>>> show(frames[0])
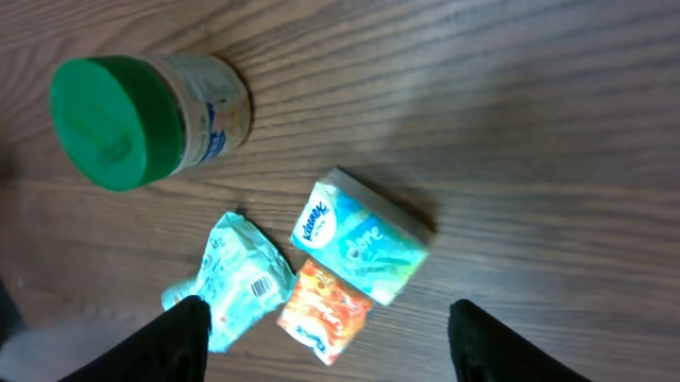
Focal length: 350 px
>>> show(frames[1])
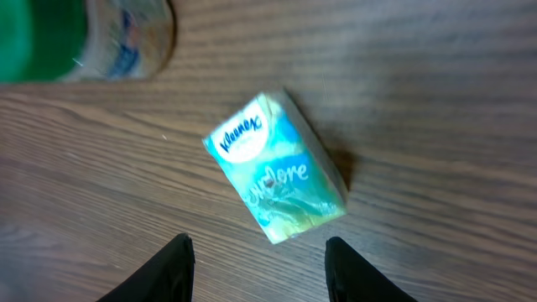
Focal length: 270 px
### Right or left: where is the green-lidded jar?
left

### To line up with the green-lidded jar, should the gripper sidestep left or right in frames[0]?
left

